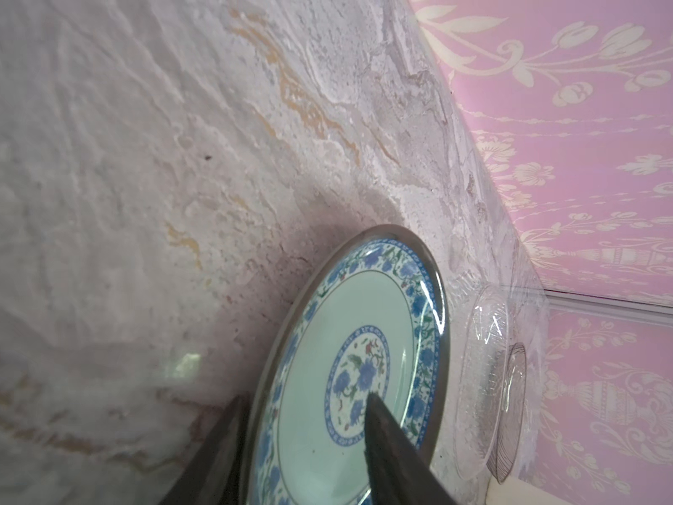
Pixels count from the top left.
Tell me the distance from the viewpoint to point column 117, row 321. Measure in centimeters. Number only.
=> 6.6
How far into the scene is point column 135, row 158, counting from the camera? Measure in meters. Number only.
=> 0.067
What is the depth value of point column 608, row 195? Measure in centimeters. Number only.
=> 36.0
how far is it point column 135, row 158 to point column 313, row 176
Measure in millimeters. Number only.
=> 65
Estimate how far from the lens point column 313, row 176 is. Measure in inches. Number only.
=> 4.6
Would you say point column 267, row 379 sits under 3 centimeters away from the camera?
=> no
